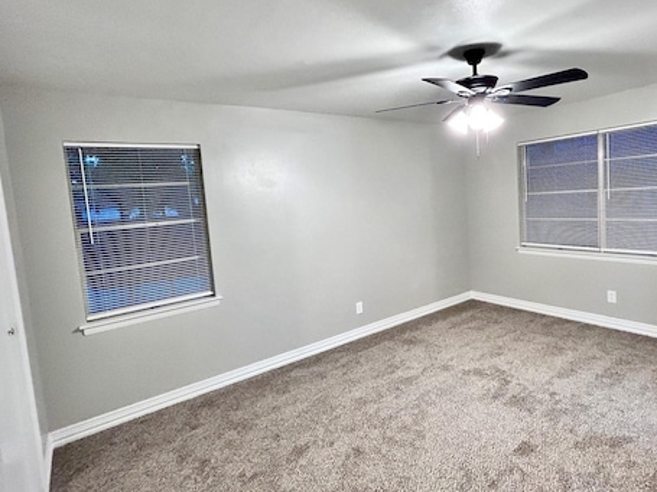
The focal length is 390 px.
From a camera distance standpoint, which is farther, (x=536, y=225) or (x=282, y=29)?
(x=536, y=225)

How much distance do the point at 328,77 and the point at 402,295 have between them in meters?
2.78

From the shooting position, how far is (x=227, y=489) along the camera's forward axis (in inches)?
89.6

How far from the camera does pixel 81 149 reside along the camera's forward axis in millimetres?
2997

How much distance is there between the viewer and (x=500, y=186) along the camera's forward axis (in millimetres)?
4729

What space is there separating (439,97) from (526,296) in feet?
8.94

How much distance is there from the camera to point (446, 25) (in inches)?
76.3

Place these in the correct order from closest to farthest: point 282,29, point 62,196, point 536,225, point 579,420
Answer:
point 282,29
point 579,420
point 62,196
point 536,225

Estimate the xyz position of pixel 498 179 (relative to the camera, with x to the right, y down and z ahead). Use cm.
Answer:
(218, -85, 473)

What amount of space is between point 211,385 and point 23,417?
136cm

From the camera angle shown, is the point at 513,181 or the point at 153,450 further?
the point at 513,181

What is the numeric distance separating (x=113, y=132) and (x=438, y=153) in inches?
137

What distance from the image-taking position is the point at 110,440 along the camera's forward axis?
2.93 meters

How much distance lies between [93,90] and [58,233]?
3.34ft

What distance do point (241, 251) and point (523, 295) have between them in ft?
11.2

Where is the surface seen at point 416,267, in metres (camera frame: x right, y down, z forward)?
(1.11, 0.26, 4.78)

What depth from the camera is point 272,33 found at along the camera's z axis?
2.04 m

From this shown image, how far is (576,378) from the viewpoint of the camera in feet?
9.77

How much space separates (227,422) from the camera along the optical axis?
2.97m

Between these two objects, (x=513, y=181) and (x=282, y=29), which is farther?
(x=513, y=181)

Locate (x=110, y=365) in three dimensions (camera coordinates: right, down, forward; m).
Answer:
(-1.57, 0.87, 3.13)

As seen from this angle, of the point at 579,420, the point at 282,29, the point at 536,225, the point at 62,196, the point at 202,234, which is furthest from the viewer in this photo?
the point at 536,225

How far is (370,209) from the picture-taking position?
434 cm
